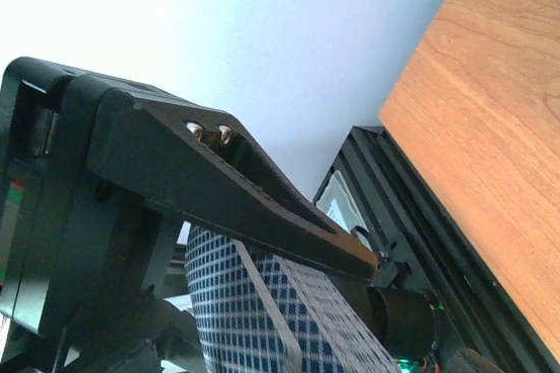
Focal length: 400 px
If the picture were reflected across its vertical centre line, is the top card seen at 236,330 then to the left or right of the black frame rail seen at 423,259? right
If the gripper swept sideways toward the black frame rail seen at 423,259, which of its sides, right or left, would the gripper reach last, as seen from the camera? right
